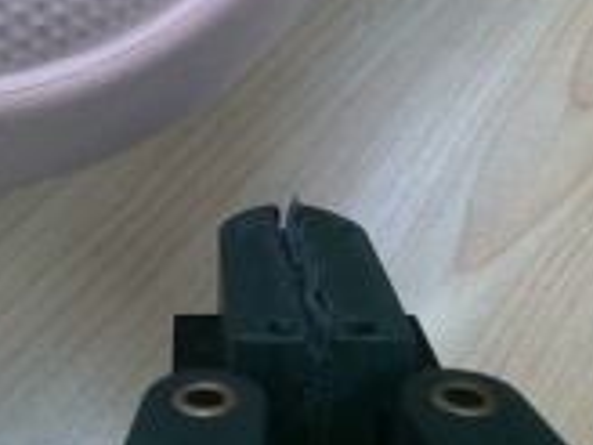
> does the spot at (x=576, y=19) sit closer to the lens than the spot at (x=432, y=291) does
a) No
b) Yes
a
> How much distance separates the camera from the spot at (x=464, y=34)?
a) 8.6 inches
b) 39.6 inches
c) 18.5 inches
d) 4.0 inches
a
> How far apart are the spot at (x=432, y=291) and the spot at (x=461, y=164) in real space, point to point?
a) 0.6 inches
b) 0.3 inches
c) 0.1 inches
d) 1.4 inches
d
